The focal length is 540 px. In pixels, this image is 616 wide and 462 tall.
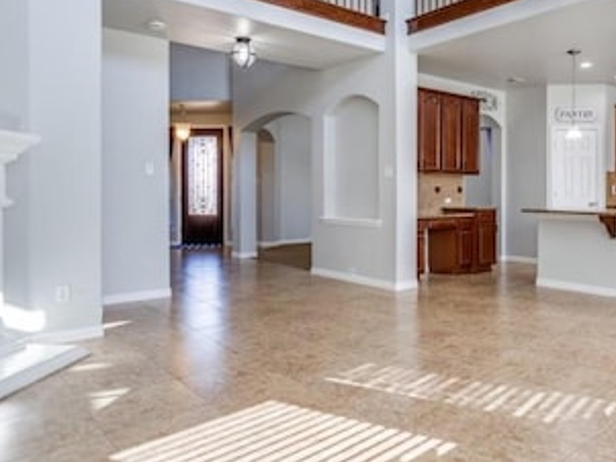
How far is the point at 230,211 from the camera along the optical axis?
1146 cm

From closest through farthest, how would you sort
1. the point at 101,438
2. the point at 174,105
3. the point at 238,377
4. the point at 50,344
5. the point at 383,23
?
the point at 101,438 < the point at 238,377 < the point at 50,344 < the point at 383,23 < the point at 174,105

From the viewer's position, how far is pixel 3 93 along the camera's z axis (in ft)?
12.9

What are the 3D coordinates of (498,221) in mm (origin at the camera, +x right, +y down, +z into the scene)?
(3084, -155, 8371)

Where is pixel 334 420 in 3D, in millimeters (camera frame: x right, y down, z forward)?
(157, 933, 2781)

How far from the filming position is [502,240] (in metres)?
8.56

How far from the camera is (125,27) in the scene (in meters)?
5.64

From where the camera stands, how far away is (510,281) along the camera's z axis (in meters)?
6.62

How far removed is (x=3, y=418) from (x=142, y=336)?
155 centimetres

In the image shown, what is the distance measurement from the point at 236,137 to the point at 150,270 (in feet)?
12.2

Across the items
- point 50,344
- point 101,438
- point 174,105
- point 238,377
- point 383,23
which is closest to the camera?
point 101,438

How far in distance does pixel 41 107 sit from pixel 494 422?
3673 mm

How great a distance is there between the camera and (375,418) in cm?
277

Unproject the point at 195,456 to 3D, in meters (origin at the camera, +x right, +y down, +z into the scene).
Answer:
(-0.45, 0.96, 2.50)

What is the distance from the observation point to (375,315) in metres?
4.97

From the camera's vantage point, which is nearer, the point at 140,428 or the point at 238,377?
the point at 140,428

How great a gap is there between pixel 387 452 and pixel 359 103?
17.5 ft

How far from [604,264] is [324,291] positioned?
3.09m

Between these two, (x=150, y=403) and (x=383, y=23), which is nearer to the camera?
(x=150, y=403)

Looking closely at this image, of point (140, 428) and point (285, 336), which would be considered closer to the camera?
point (140, 428)

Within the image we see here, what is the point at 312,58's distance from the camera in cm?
656

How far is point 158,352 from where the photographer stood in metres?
4.12

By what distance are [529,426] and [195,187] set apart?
32.3 feet
